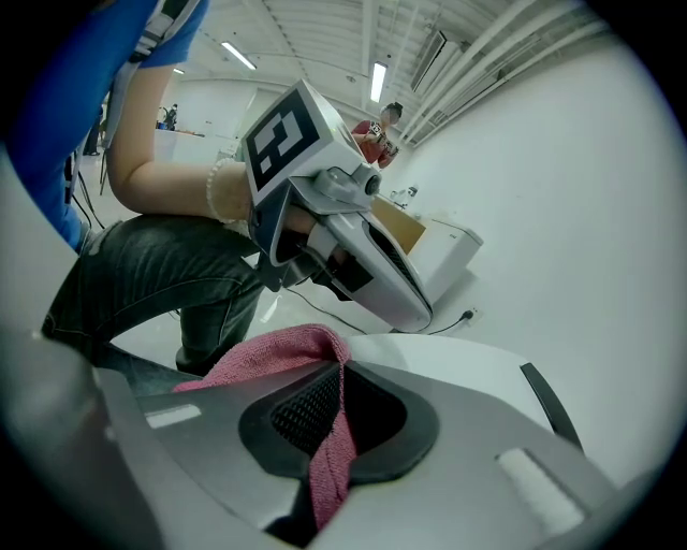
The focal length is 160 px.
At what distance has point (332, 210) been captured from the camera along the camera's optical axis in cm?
9.1

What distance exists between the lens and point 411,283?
0.117 metres

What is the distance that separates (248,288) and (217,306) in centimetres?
5.6

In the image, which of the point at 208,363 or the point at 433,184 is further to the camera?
the point at 433,184

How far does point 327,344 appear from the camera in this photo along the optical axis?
4.37 inches

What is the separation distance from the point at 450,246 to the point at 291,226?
2.413 ft

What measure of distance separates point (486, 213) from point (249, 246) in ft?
3.746

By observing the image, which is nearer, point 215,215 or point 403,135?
point 215,215

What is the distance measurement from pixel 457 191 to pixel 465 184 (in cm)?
8.8

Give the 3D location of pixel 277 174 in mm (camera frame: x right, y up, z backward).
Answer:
(-39, 61, -82)

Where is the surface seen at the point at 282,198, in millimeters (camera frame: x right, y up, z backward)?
(-36, 47, -87)

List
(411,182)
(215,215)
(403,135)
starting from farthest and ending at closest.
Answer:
(403,135) > (411,182) > (215,215)

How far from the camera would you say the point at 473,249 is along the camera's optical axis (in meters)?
0.595

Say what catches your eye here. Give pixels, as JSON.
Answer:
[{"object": "pink terry cloth", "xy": [268, 361]}]

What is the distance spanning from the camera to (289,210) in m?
0.097

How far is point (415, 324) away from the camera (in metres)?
0.101

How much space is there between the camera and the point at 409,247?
3.499 ft

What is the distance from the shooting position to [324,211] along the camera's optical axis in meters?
0.086
